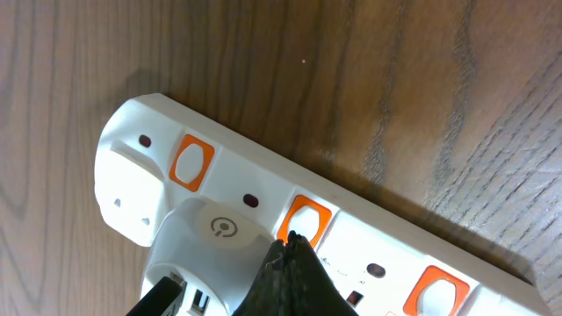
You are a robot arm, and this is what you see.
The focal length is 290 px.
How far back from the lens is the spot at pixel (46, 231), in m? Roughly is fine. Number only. 0.24
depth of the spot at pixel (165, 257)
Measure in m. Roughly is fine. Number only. 0.09
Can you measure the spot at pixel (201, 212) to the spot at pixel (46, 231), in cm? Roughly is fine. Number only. 22
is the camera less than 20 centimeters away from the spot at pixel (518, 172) yes
